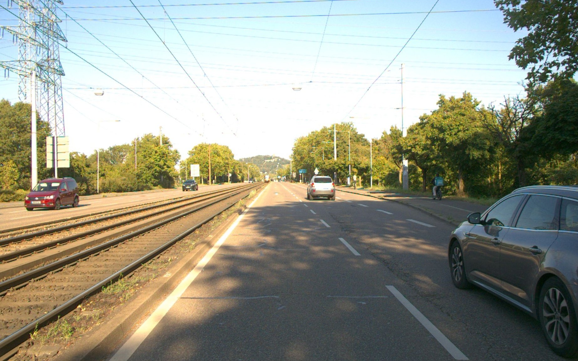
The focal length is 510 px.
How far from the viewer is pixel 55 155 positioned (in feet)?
168

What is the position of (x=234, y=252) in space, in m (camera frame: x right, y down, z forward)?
(-1.16, 1.48, 10.80)

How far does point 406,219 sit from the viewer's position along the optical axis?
19151 mm

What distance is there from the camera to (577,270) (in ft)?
14.0

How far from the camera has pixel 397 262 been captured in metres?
9.46

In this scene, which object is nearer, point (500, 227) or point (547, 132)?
point (500, 227)

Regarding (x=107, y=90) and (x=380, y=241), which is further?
(x=107, y=90)

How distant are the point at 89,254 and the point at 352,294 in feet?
21.2

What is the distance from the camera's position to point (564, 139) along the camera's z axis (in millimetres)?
18286

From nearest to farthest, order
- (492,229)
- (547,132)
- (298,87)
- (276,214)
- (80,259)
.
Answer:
(492,229), (80,259), (547,132), (276,214), (298,87)

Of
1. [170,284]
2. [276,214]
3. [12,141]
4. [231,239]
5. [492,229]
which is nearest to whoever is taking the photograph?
[492,229]

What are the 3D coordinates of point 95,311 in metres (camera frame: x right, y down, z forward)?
(-2.48, 1.60, 6.47)

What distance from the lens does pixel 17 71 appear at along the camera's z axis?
255 feet

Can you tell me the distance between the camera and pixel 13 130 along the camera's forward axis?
55.3 meters

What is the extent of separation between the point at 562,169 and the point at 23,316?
2868 cm

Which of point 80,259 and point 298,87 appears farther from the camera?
point 298,87

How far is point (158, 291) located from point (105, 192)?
61.8 meters

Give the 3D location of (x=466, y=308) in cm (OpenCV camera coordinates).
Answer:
(215, 149, 614)

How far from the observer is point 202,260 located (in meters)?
9.82

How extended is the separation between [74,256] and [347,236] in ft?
22.5

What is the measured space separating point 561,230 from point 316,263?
5196mm

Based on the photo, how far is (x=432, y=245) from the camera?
1191 centimetres

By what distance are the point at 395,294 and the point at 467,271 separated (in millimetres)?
1025
